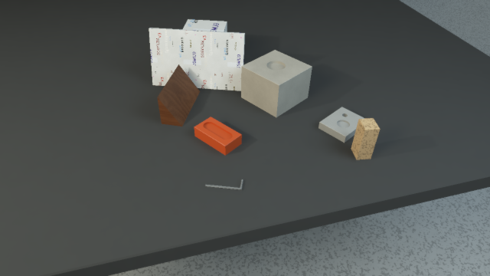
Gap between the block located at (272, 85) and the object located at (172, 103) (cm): 8.0
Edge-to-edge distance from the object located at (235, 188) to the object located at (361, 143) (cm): 17.9
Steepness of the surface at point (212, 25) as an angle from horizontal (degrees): 0
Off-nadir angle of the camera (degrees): 50
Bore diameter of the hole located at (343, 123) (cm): 2.1
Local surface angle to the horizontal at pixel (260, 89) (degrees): 90
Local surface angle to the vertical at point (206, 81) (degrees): 15
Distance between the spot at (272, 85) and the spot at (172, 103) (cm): 17.0
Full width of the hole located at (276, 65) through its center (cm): 3.3
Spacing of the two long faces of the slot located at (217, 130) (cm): 1.9
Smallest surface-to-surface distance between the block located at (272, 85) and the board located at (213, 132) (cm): 9.2
